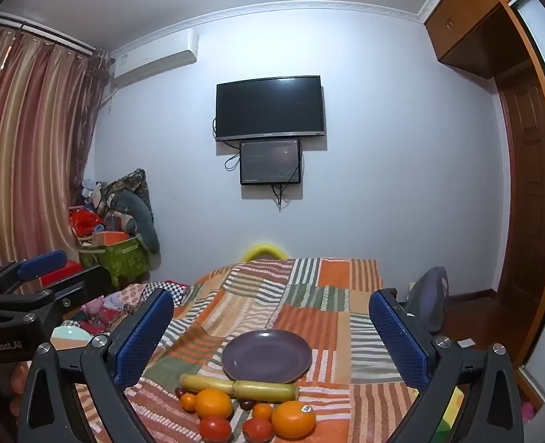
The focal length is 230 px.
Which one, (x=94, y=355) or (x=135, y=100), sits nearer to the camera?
(x=94, y=355)

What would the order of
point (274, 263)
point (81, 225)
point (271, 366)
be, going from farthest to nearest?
point (81, 225)
point (274, 263)
point (271, 366)

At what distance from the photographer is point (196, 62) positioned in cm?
149.2

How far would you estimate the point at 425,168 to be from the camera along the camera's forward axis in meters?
1.385

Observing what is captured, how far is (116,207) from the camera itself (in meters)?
1.507

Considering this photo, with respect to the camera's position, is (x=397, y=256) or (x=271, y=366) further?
(x=397, y=256)

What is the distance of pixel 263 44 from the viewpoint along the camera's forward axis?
141.0 cm

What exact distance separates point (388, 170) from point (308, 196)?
1.947ft

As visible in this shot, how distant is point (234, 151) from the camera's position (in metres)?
1.552

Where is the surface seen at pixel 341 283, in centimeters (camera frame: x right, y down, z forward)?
(23.8, 21.3, 76.1)

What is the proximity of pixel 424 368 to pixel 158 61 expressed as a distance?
2.169m

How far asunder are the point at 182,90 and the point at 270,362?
6.120ft

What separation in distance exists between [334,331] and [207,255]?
1.309m

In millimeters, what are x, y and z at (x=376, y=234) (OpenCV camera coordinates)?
(719, 87, 1499)

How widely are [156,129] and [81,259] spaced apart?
118.8cm

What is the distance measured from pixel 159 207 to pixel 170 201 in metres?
0.111

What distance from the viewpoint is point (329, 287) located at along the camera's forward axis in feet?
2.449

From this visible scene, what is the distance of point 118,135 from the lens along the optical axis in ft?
5.441

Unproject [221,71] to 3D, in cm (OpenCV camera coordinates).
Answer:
(-37.9, -113.8, 148.1)

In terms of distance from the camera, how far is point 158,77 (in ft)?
5.079

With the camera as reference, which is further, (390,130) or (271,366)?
(390,130)

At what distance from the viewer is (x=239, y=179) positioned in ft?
5.165

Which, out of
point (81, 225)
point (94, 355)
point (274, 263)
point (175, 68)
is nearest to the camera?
point (94, 355)
